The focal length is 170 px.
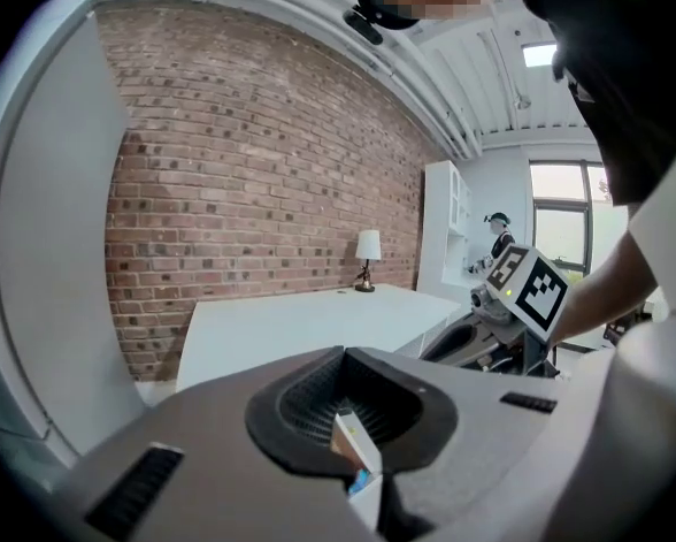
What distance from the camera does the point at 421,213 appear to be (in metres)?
1.633

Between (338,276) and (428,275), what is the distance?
0.972 meters

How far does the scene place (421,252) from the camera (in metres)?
1.600

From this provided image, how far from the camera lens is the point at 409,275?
5.422ft

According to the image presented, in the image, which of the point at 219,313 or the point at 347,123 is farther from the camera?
the point at 347,123

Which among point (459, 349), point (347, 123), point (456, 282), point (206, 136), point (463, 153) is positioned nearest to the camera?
point (459, 349)

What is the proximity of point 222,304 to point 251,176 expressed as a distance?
0.585 m

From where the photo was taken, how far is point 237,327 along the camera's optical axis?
0.510 metres

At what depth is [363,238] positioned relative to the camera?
40.53 inches

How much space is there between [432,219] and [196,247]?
1769 millimetres

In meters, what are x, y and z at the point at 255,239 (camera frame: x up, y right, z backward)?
(0.144, -0.385, -0.768)

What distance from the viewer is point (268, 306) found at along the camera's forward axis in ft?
2.361

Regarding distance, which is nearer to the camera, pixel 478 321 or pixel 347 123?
pixel 478 321

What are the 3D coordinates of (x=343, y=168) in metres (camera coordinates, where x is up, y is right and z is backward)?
(0.639, 0.029, -0.988)

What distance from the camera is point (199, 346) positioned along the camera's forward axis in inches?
14.47

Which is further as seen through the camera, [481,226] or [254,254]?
[481,226]

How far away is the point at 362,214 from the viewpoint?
45.12 inches

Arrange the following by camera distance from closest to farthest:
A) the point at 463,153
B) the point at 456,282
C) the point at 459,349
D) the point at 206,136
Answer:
the point at 459,349
the point at 206,136
the point at 456,282
the point at 463,153

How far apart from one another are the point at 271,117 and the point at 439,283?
68.92 inches

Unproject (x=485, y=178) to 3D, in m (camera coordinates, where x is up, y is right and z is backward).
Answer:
(1.328, 2.133, -1.860)

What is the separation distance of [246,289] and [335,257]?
53.3 centimetres

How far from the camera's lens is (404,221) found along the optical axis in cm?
146.1

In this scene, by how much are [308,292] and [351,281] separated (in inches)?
13.06
